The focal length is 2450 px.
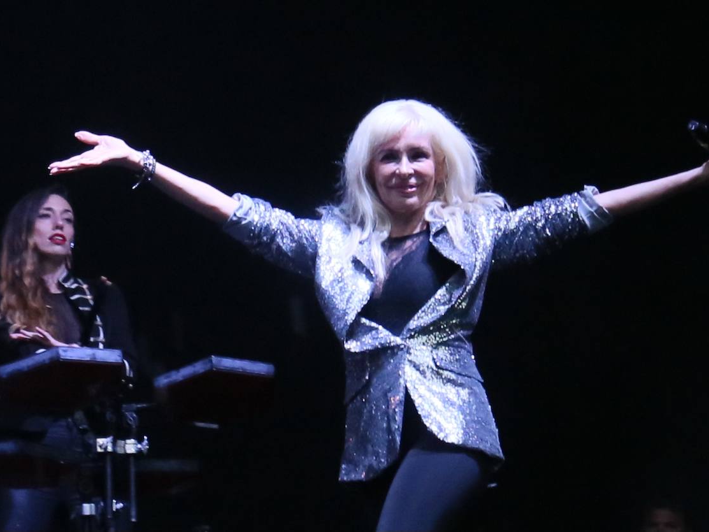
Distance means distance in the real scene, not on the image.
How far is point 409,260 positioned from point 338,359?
313 centimetres

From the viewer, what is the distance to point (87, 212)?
7.93 meters

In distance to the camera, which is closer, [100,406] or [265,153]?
[100,406]

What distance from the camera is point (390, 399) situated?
479 centimetres

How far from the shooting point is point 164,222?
317 inches

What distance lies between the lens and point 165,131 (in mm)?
7903

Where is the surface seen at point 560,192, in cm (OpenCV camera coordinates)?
(68, -24, 805)

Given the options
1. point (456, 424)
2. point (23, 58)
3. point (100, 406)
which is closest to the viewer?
point (456, 424)

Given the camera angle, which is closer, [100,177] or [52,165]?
[52,165]

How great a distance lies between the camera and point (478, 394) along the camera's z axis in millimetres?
4884

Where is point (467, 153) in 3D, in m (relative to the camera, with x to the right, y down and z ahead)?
(0.25, -0.25, 5.35)

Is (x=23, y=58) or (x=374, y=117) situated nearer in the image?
(x=374, y=117)

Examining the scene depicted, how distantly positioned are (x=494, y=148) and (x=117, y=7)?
1322 millimetres

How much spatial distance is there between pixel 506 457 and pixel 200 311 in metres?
1.11

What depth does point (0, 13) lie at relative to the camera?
24.9 feet

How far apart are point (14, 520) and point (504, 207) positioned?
1435mm

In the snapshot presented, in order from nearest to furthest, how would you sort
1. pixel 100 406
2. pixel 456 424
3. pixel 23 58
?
pixel 456 424
pixel 100 406
pixel 23 58

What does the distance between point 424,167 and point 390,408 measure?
630 millimetres

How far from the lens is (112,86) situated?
25.6 feet

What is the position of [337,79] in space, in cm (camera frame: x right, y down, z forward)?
(-6, -61, 806)

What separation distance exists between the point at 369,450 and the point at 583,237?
11.4ft

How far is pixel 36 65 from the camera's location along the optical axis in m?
7.68

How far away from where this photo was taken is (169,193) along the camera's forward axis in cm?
519
